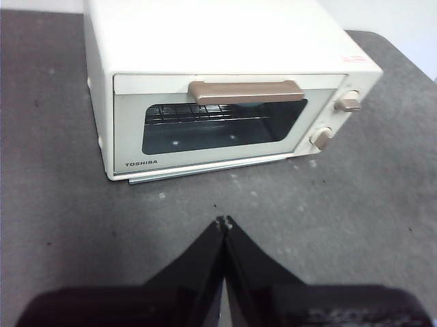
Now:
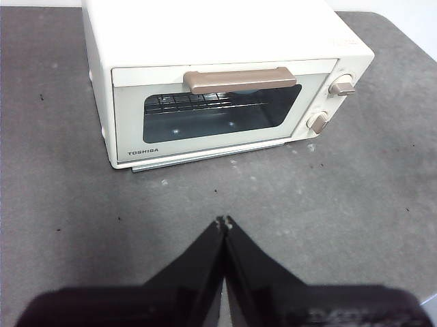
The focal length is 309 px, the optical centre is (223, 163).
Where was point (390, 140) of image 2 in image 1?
[391, 158]
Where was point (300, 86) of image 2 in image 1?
[305, 100]
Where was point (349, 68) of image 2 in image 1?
[356, 84]
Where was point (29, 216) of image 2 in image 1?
[17, 229]
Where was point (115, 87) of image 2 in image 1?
[116, 95]
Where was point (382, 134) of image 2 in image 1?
[383, 152]
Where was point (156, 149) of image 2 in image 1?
[155, 161]
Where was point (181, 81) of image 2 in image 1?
[186, 91]
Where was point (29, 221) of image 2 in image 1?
[16, 233]
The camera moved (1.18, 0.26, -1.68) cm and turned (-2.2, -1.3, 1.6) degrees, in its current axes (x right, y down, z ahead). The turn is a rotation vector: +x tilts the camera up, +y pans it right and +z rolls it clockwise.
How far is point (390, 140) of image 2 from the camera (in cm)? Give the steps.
Same point in image 1: (391, 158)
Lens distortion: small
Corrected for the turn = (391, 158) rotated by (2.2, 1.3, -1.6) degrees = (400, 141)
Disparity in x = 400 − 390 = 10 px
Pixels from centre = 400 − 223 = 177 px
Depth = (focal length × move right − pixels from centre × move ahead) ÷ disparity = (309 × 1.18 − 177 × (-1.68)) ÷ 10 = (364.62 − (-297.36)) ÷ 10 = 661.98 ÷ 10 = 66.2 cm
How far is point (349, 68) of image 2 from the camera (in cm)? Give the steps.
Same point in image 1: (356, 84)
Lens distortion: small
Corrected for the turn = (356, 84) rotated by (2.2, 1.3, -1.6) degrees = (363, 66)
Disparity in x = 363 − 349 = 14 px
Pixels from centre = 363 − 223 = 140 px
Depth = (focal length × move right − pixels from centre × move ahead) ÷ disparity = (309 × 1.18 − 140 × (-1.68)) ÷ 14 = (364.62 − (-235.2)) ÷ 14 = 599.82 ÷ 14 = 42.8 cm
